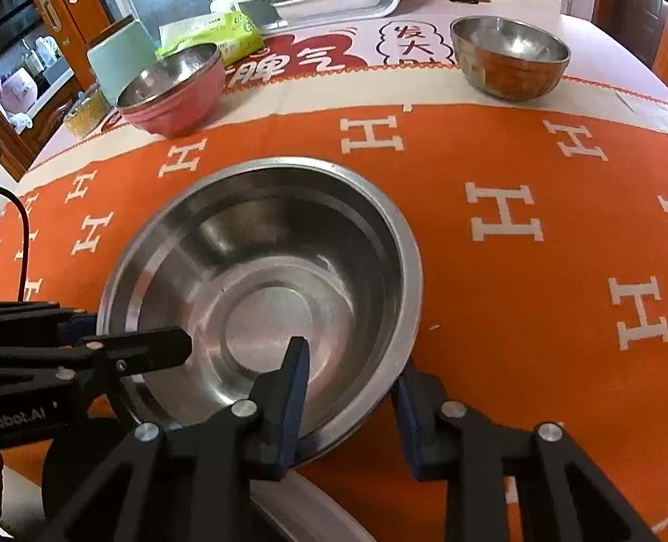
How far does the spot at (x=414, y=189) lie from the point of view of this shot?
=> 19.9 cm
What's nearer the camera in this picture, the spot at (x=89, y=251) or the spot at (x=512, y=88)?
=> The spot at (x=512, y=88)
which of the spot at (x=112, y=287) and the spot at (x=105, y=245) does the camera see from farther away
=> The spot at (x=105, y=245)
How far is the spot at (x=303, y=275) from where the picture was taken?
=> 17.2 cm
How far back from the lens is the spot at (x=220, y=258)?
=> 17.8 cm
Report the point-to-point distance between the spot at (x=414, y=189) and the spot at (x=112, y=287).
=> 18.4 cm
